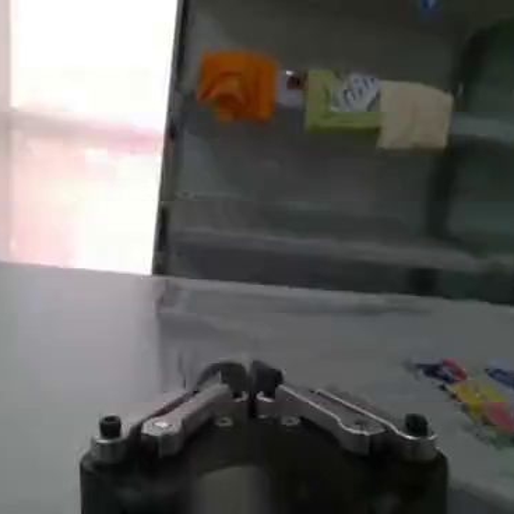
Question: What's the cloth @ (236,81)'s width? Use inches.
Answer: I'd say 7.1 inches.

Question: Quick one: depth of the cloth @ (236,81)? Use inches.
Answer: The cloth @ (236,81) sits about 41.7 inches away.

